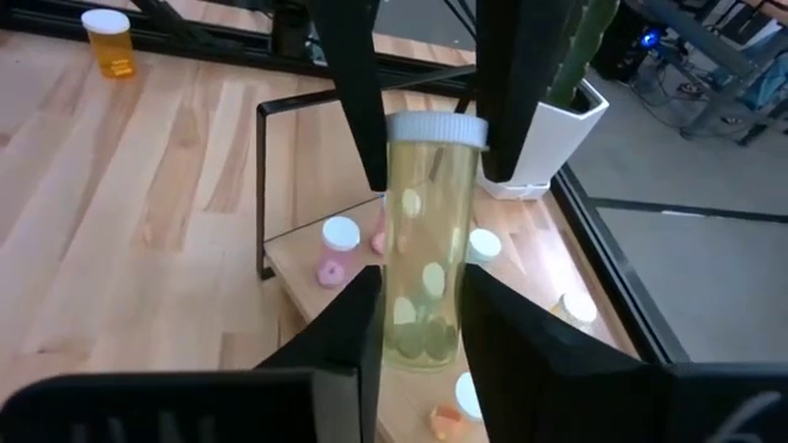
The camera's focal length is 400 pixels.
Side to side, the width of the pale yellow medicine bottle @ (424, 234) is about 0.7 inches.
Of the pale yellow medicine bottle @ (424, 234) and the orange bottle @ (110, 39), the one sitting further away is the orange bottle.
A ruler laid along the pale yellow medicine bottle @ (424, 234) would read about 2.4 inches.
